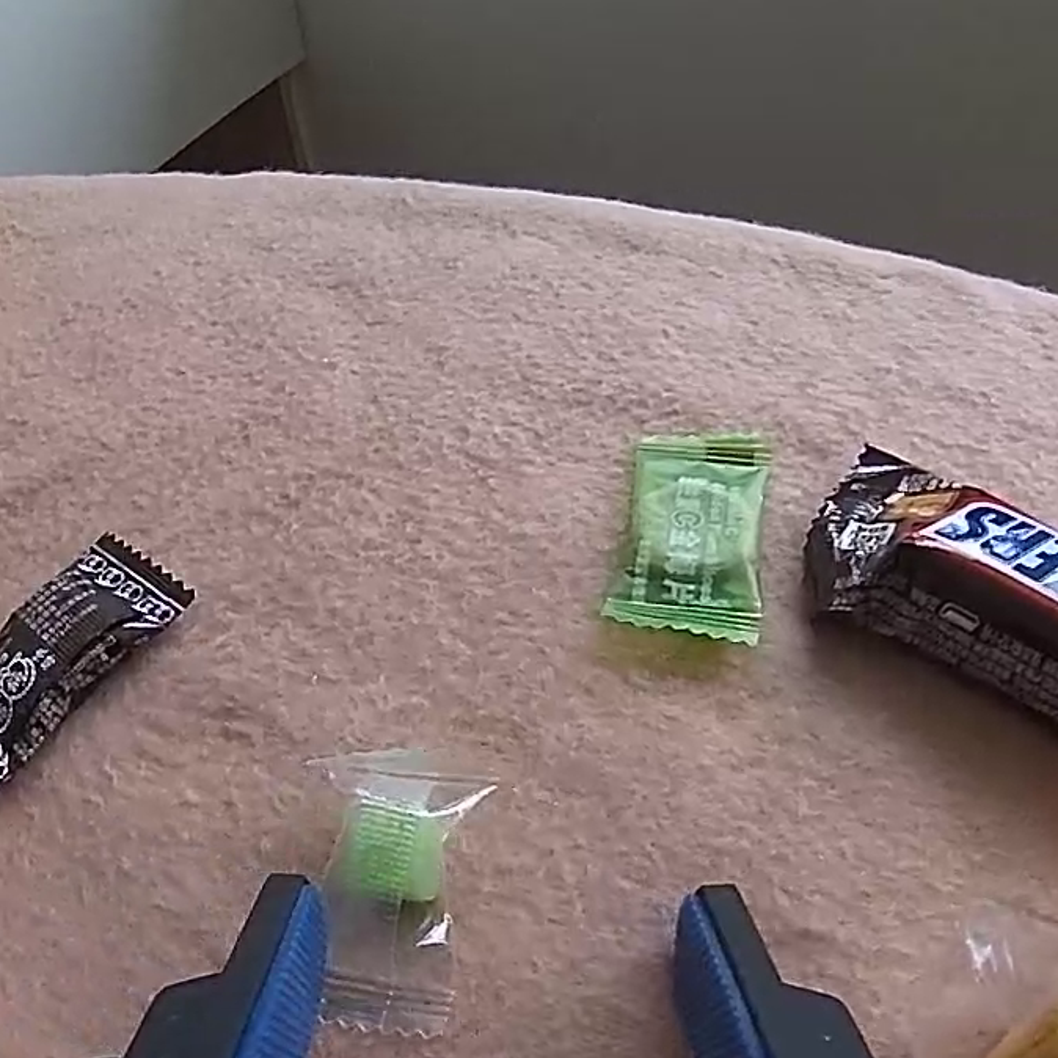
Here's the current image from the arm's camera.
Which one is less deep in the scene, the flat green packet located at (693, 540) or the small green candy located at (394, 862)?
the small green candy
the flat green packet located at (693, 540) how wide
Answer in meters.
0.023 m
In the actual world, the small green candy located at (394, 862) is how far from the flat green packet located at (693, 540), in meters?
0.071 m
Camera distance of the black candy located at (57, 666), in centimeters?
15.1 cm
